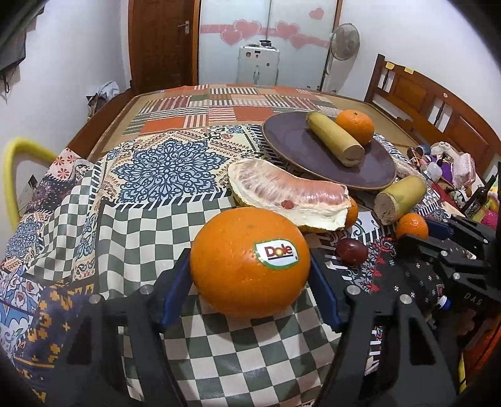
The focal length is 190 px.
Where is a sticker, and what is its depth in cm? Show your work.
Pixel: (279, 253)
Endpoints: (274, 240), (279, 269)
Size in the image = √((279 − 274)² + (269 − 240)²) = 29 px
Physical size ≈ 1.3 cm
Distance = focal length × physical size ÷ size in the image = 190 × 1.3 ÷ 29 = 8.5 cm
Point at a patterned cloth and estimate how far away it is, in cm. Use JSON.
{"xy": [119, 226], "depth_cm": 14.3}
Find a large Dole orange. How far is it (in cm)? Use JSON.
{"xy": [249, 260], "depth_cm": 7.9}
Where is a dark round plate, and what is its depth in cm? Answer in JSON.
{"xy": [286, 132], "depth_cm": 25.4}
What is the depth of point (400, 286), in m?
0.119
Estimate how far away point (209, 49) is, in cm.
145.8
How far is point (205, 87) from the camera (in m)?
1.029
